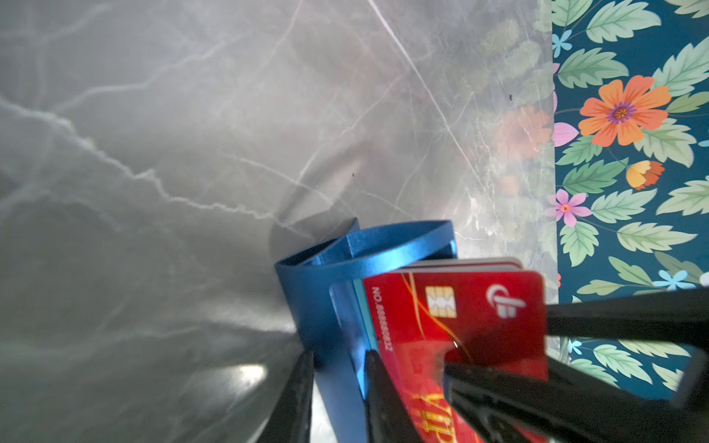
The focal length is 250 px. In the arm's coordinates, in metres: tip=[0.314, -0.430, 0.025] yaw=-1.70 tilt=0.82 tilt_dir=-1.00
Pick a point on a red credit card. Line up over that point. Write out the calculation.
Red credit card: pixel (481, 312)
Going straight down, the gripper lands at: (323, 355)
Gap right in the picture ≈ 0.023 m
Gap up in the picture ≈ 0.024 m
Picture right, in the arm's axes = (cos(yaw), sin(yaw)) = (cos(-1.70), sin(-1.70)) = (-0.129, -0.992)
Picture up, in the arm's axes = (-sin(yaw), cos(yaw)) = (0.992, -0.129)
Move = gap right × picture right + gap up × picture up = 0.023 × (-0.129, -0.992) + 0.024 × (0.992, -0.129) = (0.021, -0.026) m
Goal = tip + move = (0.314, -0.430) + (0.021, -0.026) = (0.335, -0.456) m
Length of the move = √(0.021² + (-0.026)²) = 0.033 m
Lined up before moving (within 0.02 m)? 0.033 ≥ 0.02, so no
